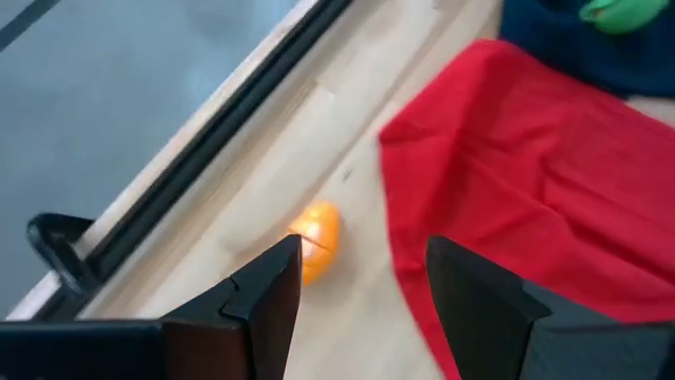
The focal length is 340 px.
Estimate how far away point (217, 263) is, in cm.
29.8
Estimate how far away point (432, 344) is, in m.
0.288
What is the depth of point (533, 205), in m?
0.301
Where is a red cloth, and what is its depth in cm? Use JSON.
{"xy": [528, 167], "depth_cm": 31.9}
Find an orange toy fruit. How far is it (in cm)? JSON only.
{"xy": [314, 225], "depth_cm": 27.6}
